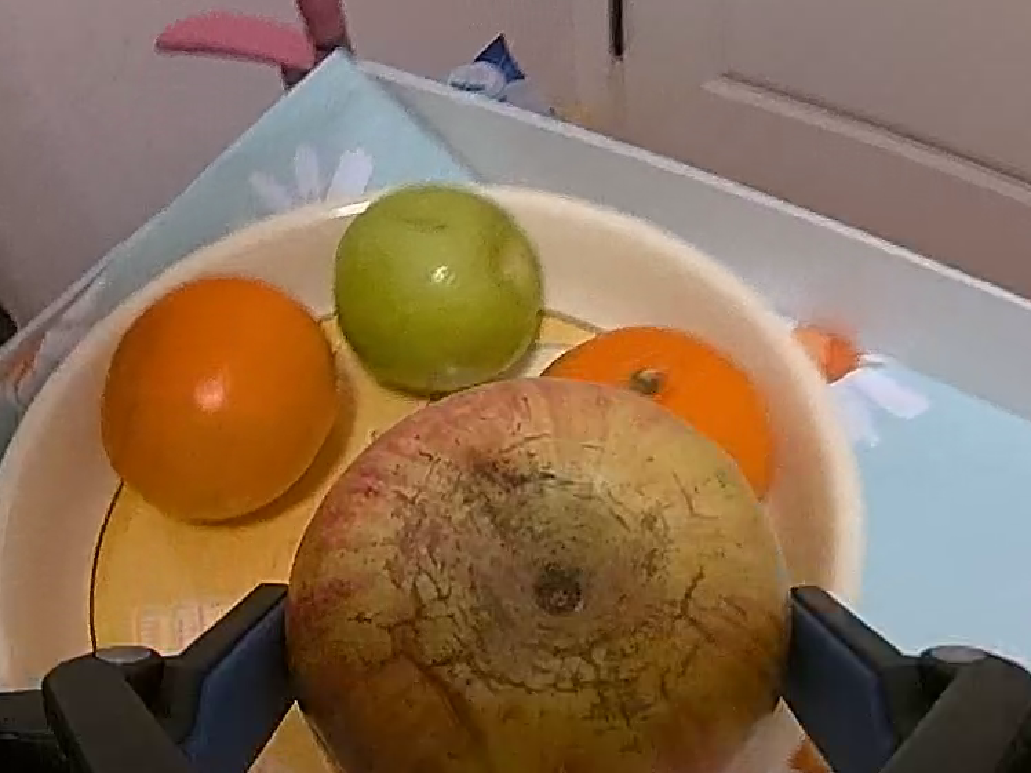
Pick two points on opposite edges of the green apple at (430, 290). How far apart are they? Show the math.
True size ~ 5.1 cm
Edges: (334, 290), (542, 290)
Size in the image = 542 - 334 = 208 px
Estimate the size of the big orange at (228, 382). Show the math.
True size ~ 5.8 cm
Edges: (150, 501), (287, 295)
Size in the image = sqrt((287 - 150)**2 + (501 - 295)**2) = 247 px
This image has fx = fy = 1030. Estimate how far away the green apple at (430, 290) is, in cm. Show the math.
Distance from the camera = focal length * true size / size in the image = 1030 * 5.1 / 208 = 25.3 cm
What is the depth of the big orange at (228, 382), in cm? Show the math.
Distance from the camera = focal length * true size / size in the image = 1030 * 5.8 / 247 = 24.2 cm
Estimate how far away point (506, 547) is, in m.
0.115
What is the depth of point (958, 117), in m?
1.145
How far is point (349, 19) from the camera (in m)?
1.009
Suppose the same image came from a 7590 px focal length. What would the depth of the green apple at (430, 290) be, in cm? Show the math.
Distance from the camera = focal length * true size / size in the image = 7590 * 5.1 / 208 = 186.1 cm
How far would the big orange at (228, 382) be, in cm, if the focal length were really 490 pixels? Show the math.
Distance from the camera = focal length * true size / size in the image = 490 * 5.8 / 247 = 11.5 cm
